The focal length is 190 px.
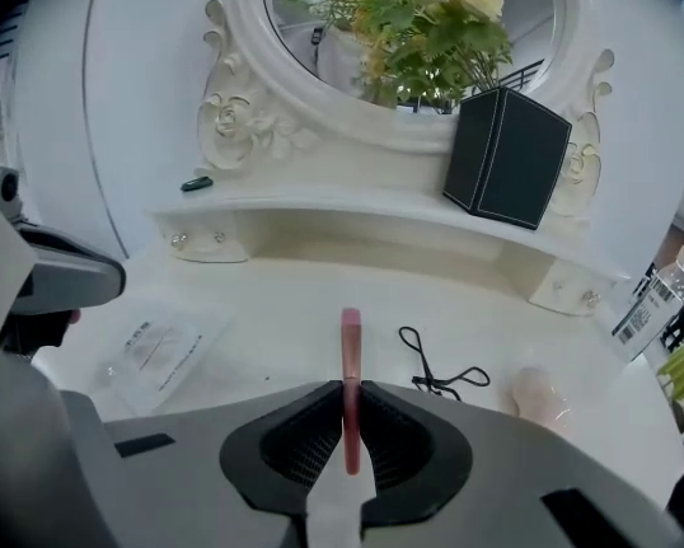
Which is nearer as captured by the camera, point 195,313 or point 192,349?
point 192,349

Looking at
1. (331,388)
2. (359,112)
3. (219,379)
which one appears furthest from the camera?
(359,112)

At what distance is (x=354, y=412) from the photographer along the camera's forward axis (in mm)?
91

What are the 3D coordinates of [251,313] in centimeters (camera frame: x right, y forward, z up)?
(-8.9, 17.8, -3.8)

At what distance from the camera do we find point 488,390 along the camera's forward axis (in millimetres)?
108

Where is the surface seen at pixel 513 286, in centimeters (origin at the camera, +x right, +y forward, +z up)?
(23.9, 21.1, -1.5)

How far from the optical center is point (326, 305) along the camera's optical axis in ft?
0.617

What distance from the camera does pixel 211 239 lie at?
0.743ft

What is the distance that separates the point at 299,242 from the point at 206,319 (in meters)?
0.172

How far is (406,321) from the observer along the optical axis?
0.559 ft

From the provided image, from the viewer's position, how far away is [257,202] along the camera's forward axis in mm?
181

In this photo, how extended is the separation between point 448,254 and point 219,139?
409 mm

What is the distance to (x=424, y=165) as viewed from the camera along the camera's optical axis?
0.738 feet

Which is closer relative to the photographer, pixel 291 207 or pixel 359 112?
pixel 291 207

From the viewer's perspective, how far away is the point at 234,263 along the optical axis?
249 millimetres

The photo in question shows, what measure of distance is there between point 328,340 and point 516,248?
0.285 m

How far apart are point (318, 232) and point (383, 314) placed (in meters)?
0.191
